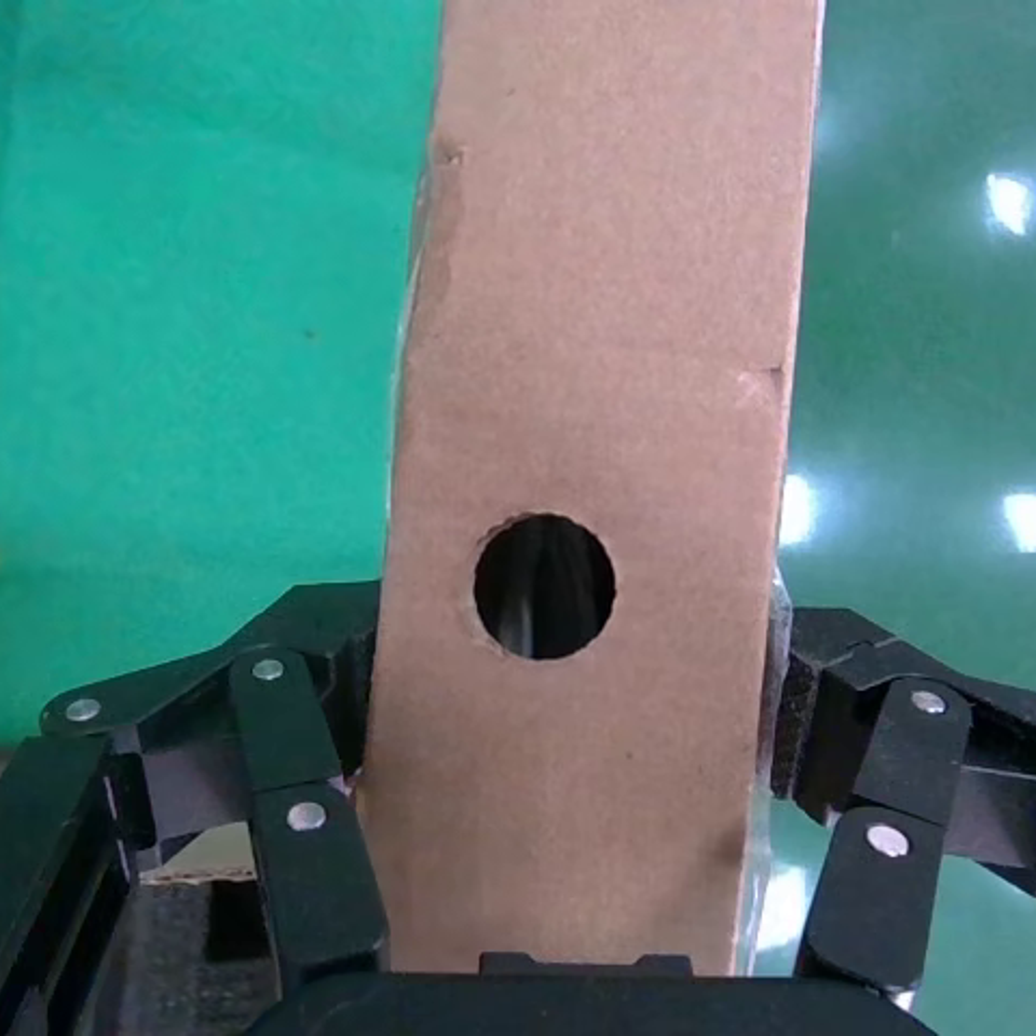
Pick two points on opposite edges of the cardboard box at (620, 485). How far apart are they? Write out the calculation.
Actual size ≈ 4.8 cm
Edge pixels: (396, 465), (774, 499)
Size in pixels = √((774 - 396)² + (499 - 465)²) = 380 px
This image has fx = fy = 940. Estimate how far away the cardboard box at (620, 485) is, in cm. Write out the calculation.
Distance from the camera = focal length · actual size / size in pixels = 940 · 4.8 / 380 = 11.9 cm
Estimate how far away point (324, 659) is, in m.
0.118
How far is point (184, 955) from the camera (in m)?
0.481
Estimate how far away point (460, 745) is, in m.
0.122
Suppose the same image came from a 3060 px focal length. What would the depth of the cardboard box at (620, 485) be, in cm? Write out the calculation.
Distance from the camera = focal length · actual size / size in pixels = 3060 · 4.8 / 380 = 38.7 cm
